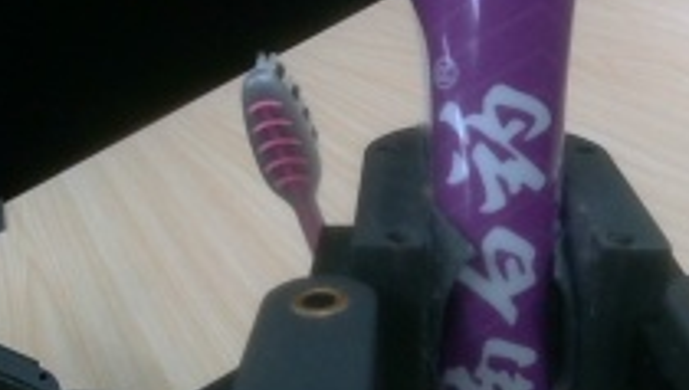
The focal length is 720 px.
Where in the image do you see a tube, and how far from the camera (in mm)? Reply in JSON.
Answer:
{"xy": [490, 40], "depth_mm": 80}

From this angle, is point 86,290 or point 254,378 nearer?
point 254,378

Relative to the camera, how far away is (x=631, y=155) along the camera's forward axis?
37.1cm

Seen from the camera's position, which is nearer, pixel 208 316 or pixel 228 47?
pixel 208 316

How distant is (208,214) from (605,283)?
15.45 inches

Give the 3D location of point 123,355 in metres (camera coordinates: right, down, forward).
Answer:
(-0.111, 0.081, 0.380)

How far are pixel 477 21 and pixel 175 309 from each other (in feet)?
1.11

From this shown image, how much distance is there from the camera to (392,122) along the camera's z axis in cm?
46.6

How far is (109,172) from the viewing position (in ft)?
1.73

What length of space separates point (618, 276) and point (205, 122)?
492 mm

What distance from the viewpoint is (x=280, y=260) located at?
1.304 ft

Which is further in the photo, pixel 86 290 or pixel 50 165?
pixel 50 165

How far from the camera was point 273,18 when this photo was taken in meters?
0.69

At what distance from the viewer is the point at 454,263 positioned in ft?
0.27

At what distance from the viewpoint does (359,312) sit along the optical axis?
0.225 feet

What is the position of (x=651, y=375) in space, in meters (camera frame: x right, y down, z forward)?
(0.031, 0.018, 0.072)

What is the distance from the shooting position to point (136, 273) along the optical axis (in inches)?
16.87
